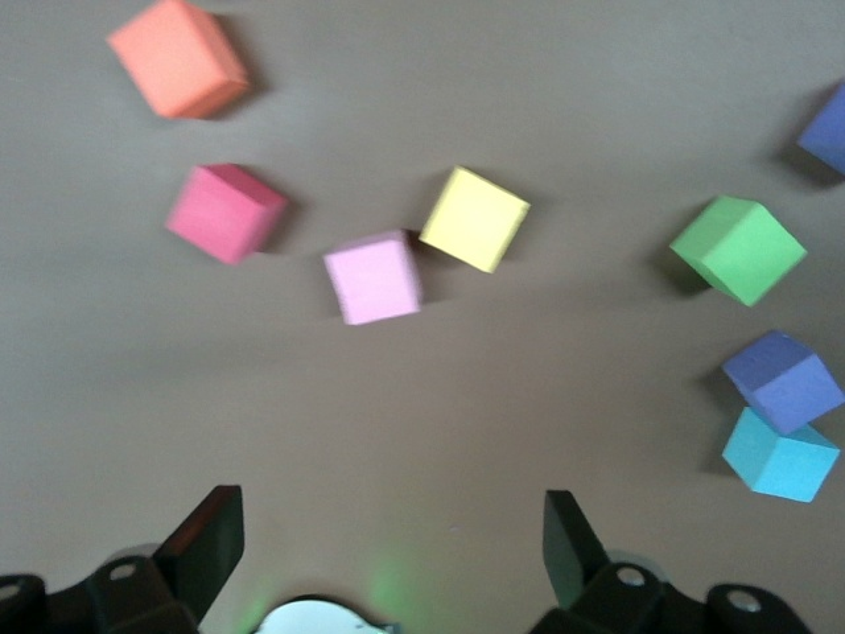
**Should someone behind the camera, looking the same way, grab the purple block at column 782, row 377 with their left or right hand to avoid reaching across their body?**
right

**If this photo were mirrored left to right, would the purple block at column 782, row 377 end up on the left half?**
yes

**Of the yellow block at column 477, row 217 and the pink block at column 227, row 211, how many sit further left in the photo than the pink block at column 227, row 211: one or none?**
none

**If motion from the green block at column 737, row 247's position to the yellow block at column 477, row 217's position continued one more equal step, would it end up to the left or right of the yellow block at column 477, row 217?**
left

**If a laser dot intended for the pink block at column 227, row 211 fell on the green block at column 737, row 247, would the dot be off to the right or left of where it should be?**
right

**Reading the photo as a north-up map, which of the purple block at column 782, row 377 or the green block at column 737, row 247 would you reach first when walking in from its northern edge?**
the green block

